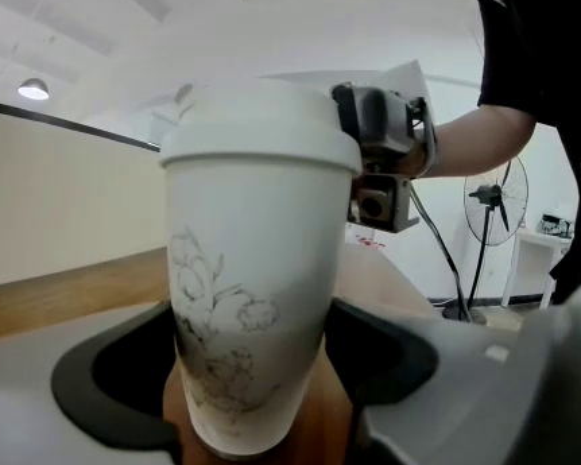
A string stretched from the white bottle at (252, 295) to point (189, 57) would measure 3.235m.
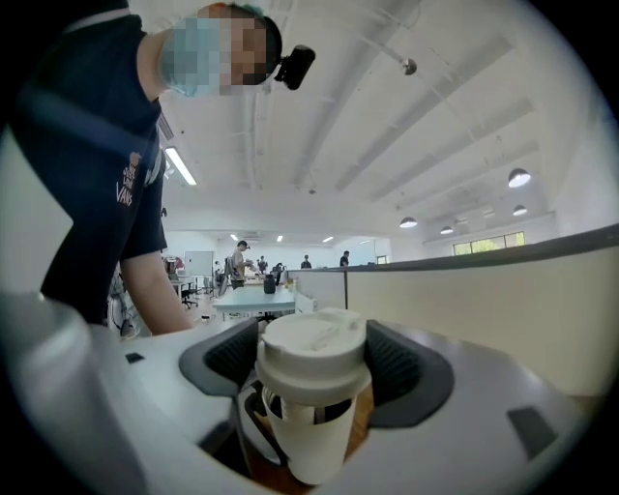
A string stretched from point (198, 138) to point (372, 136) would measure 3.568m.
